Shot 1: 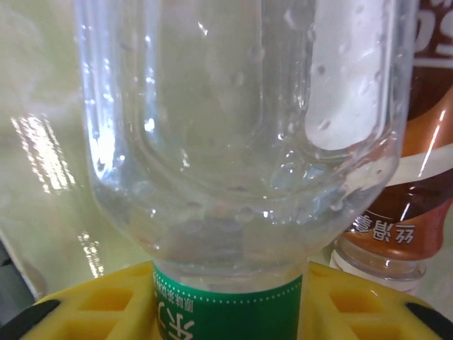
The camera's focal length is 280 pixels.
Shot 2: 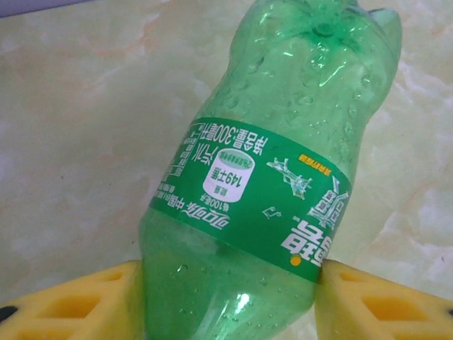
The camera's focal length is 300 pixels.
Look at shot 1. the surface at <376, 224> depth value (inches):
3.6
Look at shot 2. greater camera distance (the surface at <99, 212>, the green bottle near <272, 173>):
surface at <99, 212>
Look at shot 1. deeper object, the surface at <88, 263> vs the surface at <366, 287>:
surface at <88, 263>
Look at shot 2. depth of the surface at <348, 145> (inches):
3.5
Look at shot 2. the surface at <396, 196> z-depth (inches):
6.2
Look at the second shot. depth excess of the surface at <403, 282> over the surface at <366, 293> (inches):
2.8
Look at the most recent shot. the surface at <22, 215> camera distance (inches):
4.8
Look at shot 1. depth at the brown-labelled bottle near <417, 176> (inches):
3.2
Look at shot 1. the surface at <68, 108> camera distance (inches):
3.6
